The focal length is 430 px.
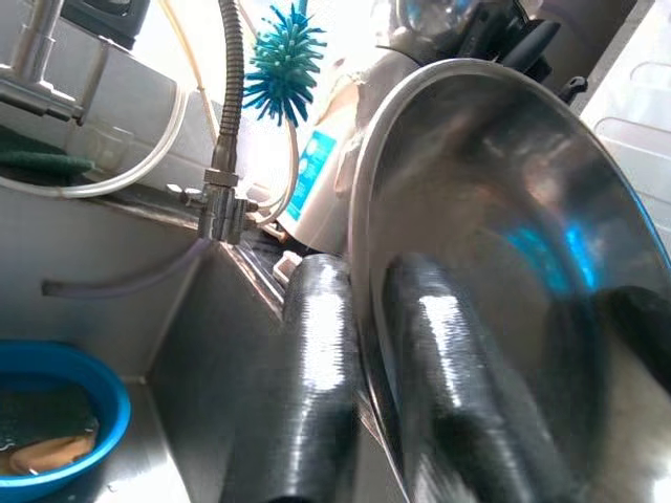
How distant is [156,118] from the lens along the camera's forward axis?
0.44 m

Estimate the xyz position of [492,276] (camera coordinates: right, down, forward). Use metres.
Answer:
(0.068, 0.012, 0.185)

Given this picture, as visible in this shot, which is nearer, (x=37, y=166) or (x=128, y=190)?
(x=37, y=166)

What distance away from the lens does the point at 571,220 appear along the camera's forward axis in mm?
204

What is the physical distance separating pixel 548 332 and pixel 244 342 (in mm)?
274

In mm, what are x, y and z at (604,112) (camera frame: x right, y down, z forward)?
(367, -189, 568)

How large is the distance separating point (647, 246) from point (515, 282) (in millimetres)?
65

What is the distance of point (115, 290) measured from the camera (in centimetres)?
43.7

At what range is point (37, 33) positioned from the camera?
32.3 centimetres

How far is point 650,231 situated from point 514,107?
0.09 meters

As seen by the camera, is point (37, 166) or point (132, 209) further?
point (132, 209)

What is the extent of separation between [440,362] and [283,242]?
430mm

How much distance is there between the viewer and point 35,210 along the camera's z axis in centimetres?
36.8

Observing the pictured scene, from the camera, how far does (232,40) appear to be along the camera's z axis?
0.29 metres

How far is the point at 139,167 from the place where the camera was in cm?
42.0

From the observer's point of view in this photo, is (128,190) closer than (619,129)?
Yes

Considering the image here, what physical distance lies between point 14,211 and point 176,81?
0.20 m

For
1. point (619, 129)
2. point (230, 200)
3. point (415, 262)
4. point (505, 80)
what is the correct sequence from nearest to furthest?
point (415, 262) → point (505, 80) → point (230, 200) → point (619, 129)

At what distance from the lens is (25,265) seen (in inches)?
15.09

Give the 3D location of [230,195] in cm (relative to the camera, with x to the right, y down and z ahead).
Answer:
(-7.9, -4.0, 30.5)

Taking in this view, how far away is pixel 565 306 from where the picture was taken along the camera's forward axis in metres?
0.20

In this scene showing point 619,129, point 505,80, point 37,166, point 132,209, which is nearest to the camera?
point 505,80

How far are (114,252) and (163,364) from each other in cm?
14.8
